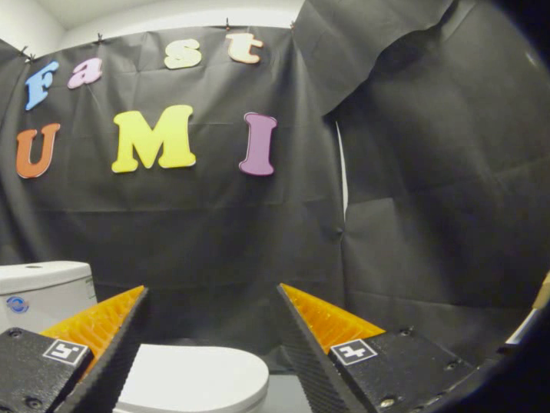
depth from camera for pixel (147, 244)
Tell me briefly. About 96.9 centimetres from the camera.
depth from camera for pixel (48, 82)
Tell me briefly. About 81.2 centimetres from the camera.
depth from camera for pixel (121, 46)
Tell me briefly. About 93.4 centimetres from the camera.
